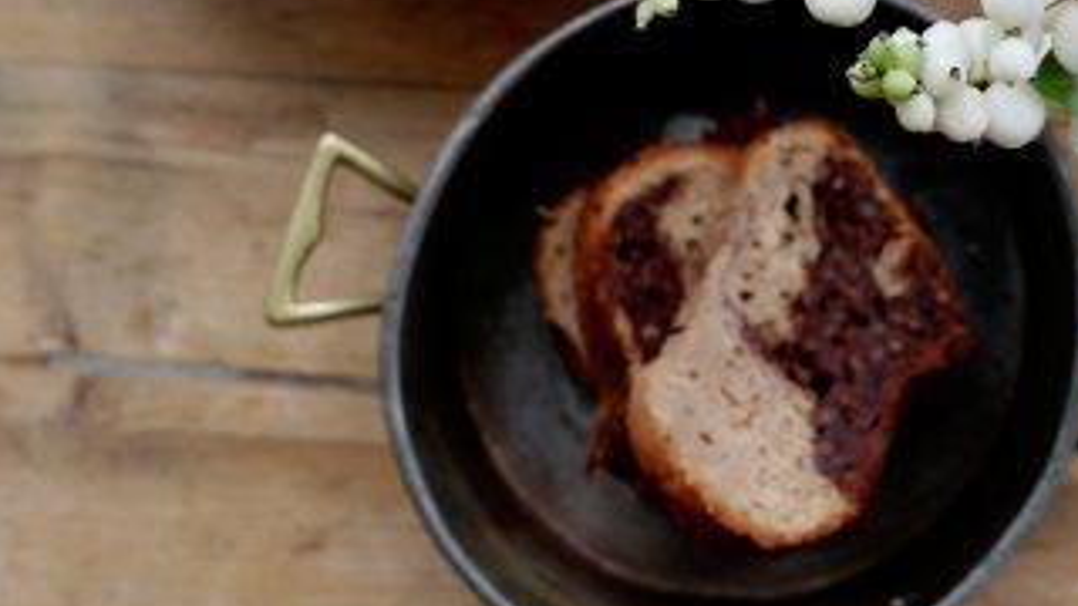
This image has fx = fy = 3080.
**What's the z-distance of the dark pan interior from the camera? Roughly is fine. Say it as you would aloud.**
Eighty centimetres.

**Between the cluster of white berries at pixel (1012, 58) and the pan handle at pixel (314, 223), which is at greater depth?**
The pan handle.

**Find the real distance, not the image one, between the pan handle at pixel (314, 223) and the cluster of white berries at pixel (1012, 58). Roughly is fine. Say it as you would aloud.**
Twenty-three centimetres.

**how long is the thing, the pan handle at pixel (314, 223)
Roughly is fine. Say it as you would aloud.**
Five centimetres.

